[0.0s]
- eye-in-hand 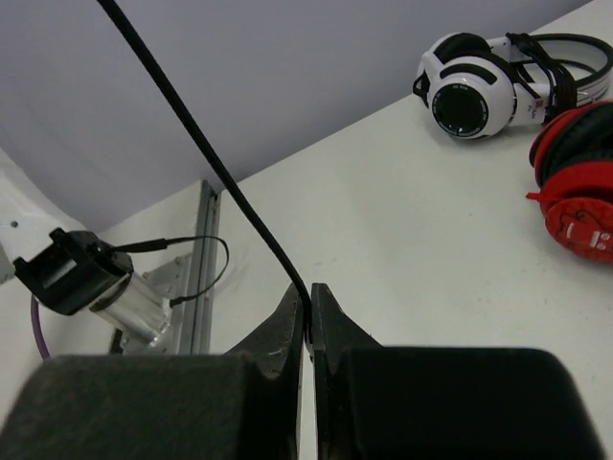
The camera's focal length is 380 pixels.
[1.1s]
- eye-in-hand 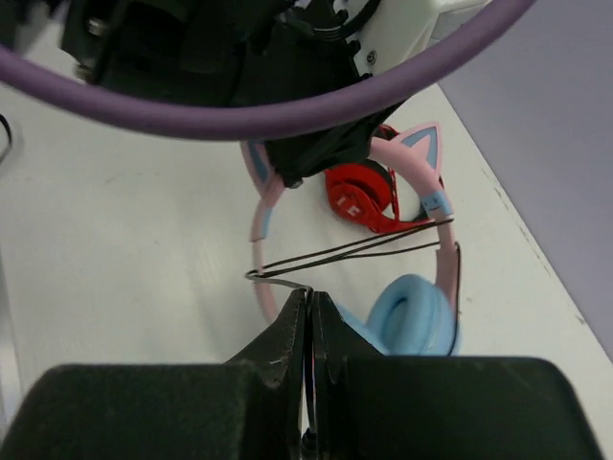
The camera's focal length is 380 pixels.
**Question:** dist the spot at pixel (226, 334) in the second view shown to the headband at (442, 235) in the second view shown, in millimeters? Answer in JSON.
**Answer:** {"estimate_mm": 248}

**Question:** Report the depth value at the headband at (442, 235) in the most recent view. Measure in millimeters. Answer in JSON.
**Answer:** {"estimate_mm": 319}

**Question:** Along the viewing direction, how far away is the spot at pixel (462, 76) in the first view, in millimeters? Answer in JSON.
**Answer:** {"estimate_mm": 397}

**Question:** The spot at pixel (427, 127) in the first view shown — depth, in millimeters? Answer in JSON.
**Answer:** {"estimate_mm": 511}

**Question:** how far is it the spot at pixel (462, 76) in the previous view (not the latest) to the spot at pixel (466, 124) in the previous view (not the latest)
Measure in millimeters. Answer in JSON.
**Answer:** {"estimate_mm": 52}

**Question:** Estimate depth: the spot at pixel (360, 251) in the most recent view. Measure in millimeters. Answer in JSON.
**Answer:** {"estimate_mm": 499}

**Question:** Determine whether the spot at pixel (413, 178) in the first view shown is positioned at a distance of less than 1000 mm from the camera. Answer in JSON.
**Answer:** {"estimate": true}

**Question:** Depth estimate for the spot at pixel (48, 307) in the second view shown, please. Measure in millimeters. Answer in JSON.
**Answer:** {"estimate_mm": 371}

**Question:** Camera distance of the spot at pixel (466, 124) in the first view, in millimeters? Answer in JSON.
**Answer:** {"estimate_mm": 420}

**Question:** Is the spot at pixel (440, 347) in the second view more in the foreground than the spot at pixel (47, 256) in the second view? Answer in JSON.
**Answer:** {"estimate": true}

